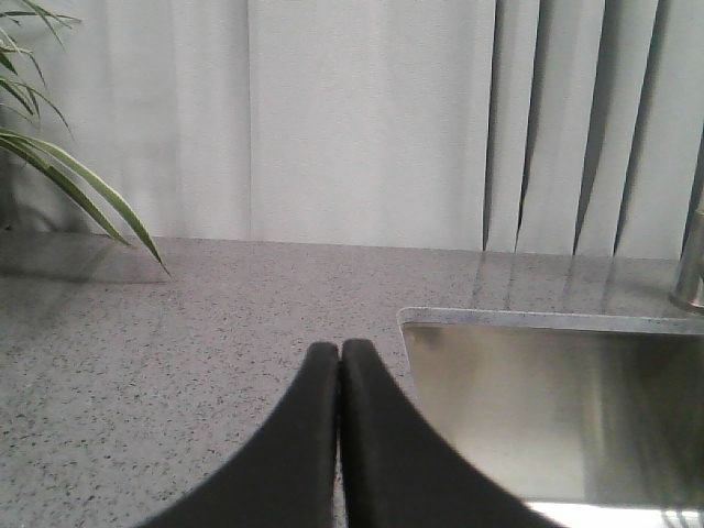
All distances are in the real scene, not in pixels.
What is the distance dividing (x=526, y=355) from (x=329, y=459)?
46.4 cm

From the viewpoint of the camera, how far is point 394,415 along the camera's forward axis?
0.084 meters

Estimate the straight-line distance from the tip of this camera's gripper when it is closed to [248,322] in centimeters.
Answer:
32.6

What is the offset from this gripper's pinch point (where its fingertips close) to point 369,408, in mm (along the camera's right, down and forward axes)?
(5, -3, -34)

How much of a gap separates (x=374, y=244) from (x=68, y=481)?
17.19 inches

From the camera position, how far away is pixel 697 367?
0.504 meters

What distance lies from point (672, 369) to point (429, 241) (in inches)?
10.77

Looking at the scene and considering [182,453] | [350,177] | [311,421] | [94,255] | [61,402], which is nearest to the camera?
[311,421]

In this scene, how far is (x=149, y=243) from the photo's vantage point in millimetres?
472

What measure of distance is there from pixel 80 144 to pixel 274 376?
0.414 m

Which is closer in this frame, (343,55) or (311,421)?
(311,421)

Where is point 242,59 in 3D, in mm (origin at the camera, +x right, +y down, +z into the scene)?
(-102, -193, 585)

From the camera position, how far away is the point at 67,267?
538 mm

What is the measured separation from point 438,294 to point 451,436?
0.198m

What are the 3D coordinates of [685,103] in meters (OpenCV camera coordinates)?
(0.380, -0.148, 0.594)

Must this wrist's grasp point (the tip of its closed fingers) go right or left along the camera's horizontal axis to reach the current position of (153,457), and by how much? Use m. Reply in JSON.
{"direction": "left", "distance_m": 0.096}

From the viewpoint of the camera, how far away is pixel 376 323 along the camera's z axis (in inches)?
17.59

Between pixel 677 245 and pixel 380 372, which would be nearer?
pixel 380 372

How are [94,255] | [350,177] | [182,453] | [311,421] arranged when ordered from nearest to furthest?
[311,421]
[182,453]
[94,255]
[350,177]

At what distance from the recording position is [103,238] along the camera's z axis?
625 millimetres

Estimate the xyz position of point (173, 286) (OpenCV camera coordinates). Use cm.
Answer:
(-15.2, 4.4, 50.3)

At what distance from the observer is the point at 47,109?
0.612 meters

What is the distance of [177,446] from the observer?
0.294 meters

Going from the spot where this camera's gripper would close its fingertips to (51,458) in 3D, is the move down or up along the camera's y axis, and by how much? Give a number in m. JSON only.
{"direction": "down", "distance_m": 0.083}

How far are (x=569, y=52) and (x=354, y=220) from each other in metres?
0.294

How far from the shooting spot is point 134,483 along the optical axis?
0.878 feet

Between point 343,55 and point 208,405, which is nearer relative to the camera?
point 208,405
